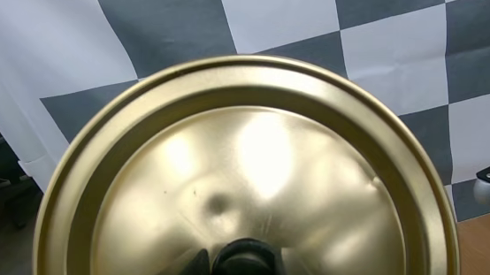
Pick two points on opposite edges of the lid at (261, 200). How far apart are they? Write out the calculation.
True span: about 16.8 cm
Edge pixels: (49, 184), (452, 216)
Span in pixels = sqrt((452 - 49)^2 + (216 - 184)^2) = 404 px
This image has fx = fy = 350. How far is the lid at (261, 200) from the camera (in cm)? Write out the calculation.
Depth = focal length * true span / span in pixels = 350 * 16.8 / 404 = 14.6 cm
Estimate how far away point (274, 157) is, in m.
0.15
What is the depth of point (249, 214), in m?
0.15
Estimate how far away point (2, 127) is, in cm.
50.5
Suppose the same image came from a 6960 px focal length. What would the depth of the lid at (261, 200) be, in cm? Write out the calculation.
Depth = focal length * true span / span in pixels = 6960 * 16.8 / 404 = 289.4 cm
